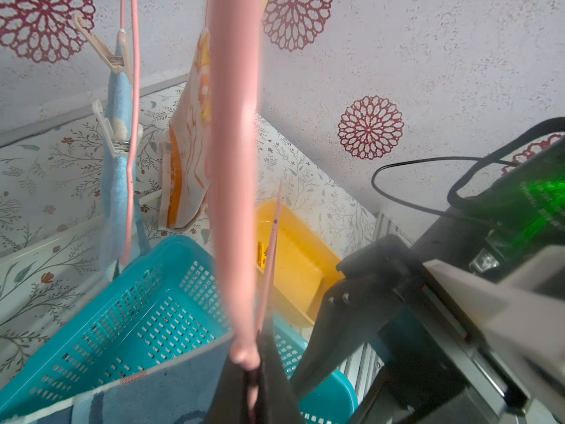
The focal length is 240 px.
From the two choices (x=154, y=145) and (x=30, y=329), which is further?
(x=154, y=145)

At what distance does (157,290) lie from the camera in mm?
365

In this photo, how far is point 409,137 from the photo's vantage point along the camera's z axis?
68.3 cm

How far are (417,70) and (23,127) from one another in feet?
2.767

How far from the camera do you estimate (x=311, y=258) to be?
554 mm

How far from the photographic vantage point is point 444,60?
1.870 feet

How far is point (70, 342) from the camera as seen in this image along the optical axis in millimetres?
233

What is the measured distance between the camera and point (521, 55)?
1.719ft

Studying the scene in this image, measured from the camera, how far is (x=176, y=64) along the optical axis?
0.663 meters

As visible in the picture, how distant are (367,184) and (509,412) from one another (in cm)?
71.7

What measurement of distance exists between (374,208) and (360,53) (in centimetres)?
44.1

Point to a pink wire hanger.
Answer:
(232, 183)

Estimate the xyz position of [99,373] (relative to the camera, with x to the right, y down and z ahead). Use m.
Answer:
(-0.244, 0.201, 0.292)

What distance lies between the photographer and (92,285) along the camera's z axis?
32.5 centimetres

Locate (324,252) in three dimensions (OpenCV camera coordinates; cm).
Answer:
(8.8, 8.3, 53.4)

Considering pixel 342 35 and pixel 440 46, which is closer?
pixel 440 46

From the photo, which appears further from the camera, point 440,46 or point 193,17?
point 193,17

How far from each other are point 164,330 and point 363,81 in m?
0.706
